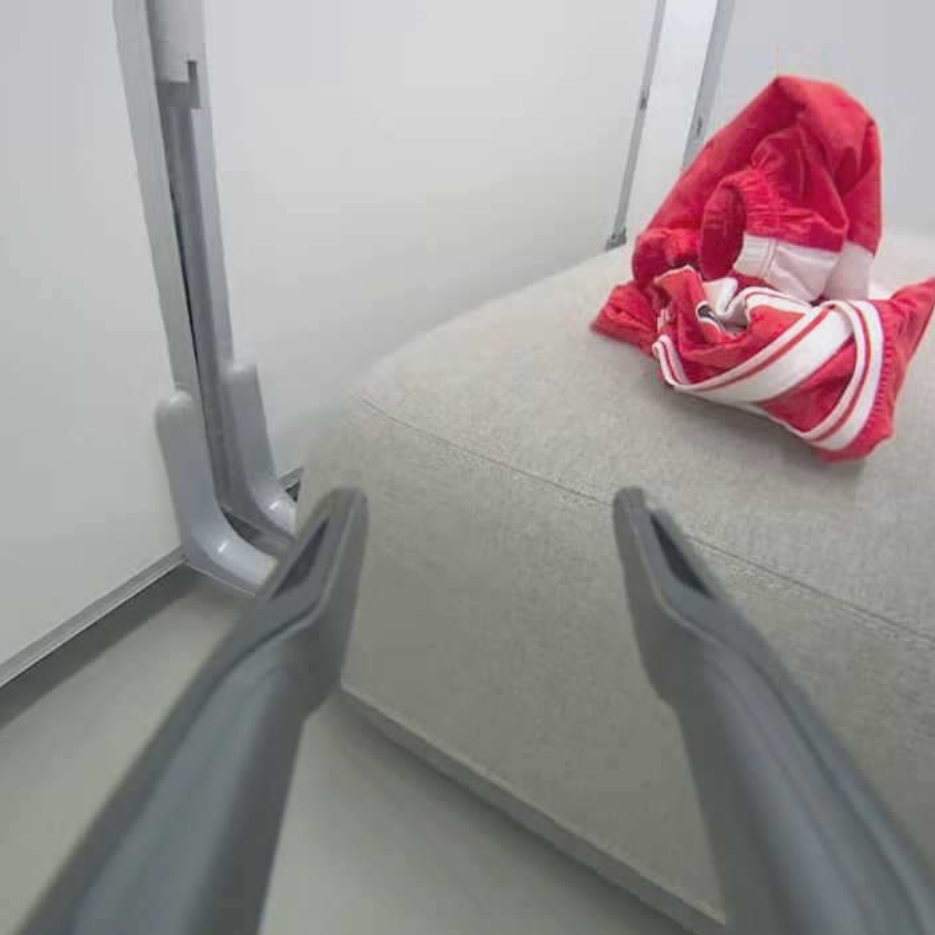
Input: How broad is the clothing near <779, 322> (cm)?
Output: 17.3
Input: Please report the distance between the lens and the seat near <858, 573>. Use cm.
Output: 29.1
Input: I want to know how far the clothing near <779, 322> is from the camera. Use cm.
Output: 31.7
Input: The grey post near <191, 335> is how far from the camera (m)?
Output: 0.584
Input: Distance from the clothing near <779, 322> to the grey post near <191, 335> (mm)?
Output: 494
